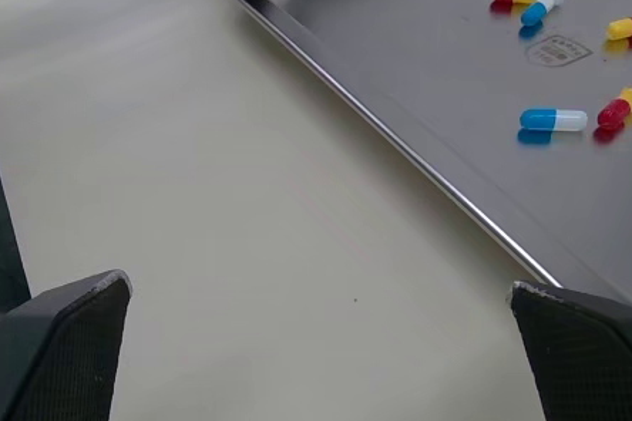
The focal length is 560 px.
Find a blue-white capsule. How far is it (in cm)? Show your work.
Position in the image: (537, 118)
Edge pixels: (520, 119), (587, 119)
Size in pixels = 587 - 520 = 67 px
Actual size: about 2.3 cm
Distance = focal length * actual size / size in pixels = 560 * 2.3 / 67 = 19.2 cm
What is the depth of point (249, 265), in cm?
18.4
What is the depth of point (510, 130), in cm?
20.2
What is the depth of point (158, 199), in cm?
21.4
